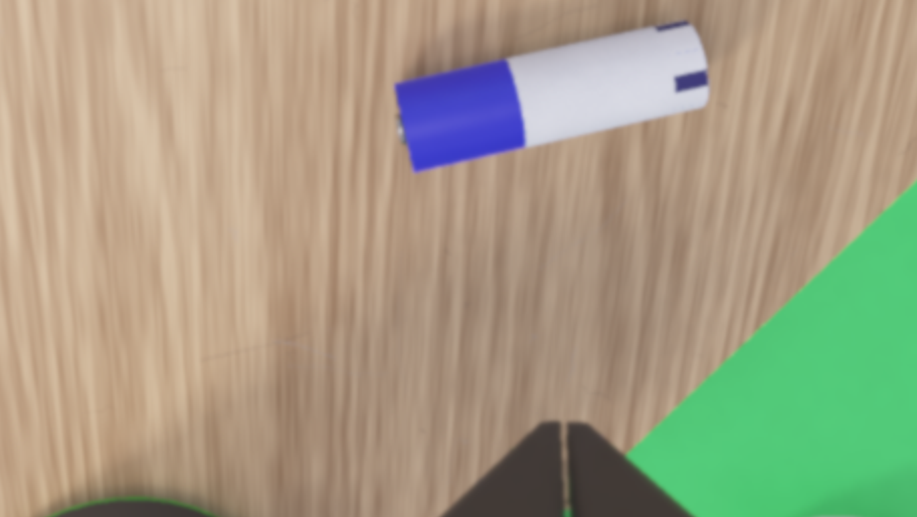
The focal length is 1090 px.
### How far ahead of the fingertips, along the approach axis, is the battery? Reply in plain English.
The battery: 11.1 centimeters.

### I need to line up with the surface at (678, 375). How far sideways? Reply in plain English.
My estimate is 3.9 centimeters to the right.

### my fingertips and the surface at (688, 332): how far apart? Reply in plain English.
It's 16.9 centimeters.

